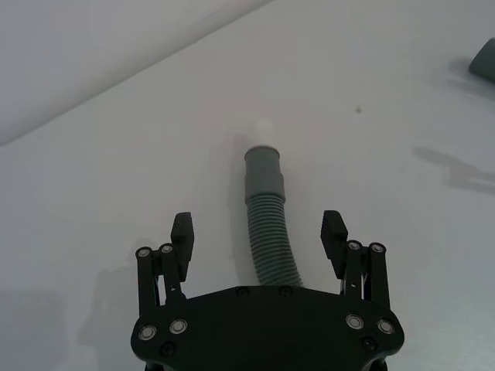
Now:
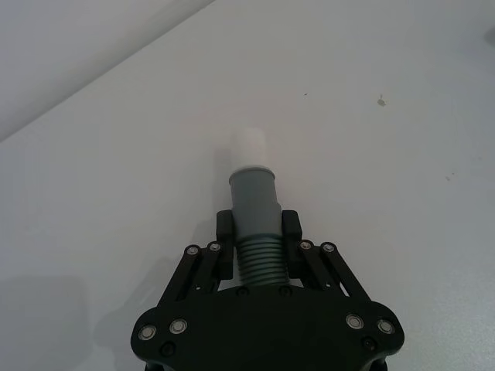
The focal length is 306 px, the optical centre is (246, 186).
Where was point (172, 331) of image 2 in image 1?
on the gripper
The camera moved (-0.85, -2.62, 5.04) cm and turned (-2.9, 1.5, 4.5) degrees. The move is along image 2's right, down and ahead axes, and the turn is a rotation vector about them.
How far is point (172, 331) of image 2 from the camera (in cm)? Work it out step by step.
In image 1: it moves with the camera, so can't triangulate
Depth by eye ≈ 9.1 cm
